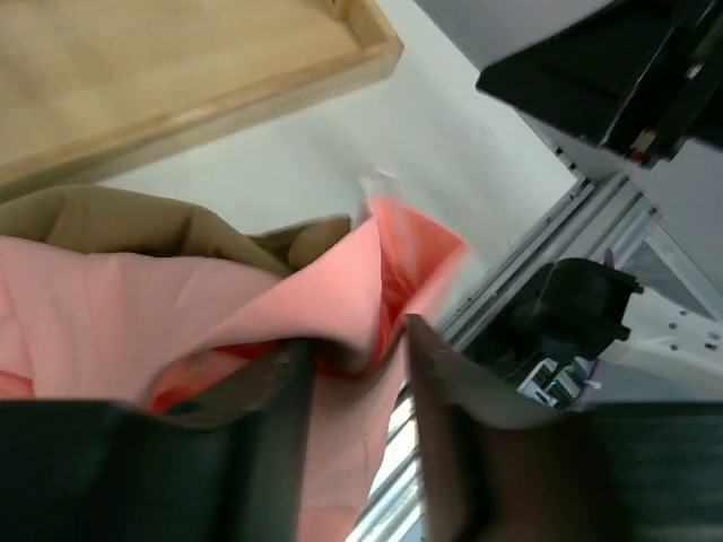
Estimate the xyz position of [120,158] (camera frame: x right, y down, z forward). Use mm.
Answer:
(-230, -106, 418)

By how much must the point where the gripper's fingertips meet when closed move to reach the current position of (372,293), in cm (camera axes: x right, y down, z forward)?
(0.5, -1.0, -0.7)

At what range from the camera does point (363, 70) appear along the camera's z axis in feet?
1.701

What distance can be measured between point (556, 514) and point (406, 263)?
12.1 cm

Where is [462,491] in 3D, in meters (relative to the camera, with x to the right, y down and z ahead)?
(0.016, 0.034, 0.067)

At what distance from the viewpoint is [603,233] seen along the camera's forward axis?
59.2 cm

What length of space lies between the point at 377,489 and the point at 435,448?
1.221ft

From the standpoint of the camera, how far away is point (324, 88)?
507mm

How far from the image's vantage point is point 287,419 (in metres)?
0.095

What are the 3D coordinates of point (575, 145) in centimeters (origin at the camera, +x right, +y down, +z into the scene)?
(31.4, -18.4, 64.3)

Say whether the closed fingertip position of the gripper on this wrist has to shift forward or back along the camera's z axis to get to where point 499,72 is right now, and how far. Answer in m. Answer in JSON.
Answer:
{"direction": "forward", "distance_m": 0.082}

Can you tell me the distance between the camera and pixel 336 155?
0.520 m

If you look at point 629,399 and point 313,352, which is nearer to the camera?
point 313,352

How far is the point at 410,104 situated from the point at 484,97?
117 millimetres

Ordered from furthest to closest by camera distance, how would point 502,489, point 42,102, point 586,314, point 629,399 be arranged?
point 629,399 > point 42,102 > point 586,314 > point 502,489

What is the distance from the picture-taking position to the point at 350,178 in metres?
0.516

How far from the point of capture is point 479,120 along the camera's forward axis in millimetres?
600

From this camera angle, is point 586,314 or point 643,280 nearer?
point 586,314

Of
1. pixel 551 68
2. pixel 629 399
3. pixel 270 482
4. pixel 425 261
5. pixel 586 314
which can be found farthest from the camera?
pixel 629 399

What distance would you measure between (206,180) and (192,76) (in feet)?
0.426

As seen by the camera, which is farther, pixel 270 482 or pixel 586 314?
pixel 586 314

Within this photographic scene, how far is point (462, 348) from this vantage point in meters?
0.490

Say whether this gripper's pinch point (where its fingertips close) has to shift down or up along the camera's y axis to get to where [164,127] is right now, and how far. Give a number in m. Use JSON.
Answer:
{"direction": "up", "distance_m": 0.156}

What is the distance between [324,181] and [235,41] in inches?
8.06

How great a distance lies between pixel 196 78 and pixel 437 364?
1.662ft

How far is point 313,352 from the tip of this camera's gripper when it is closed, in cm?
2.1

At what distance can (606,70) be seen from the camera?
0.656 feet
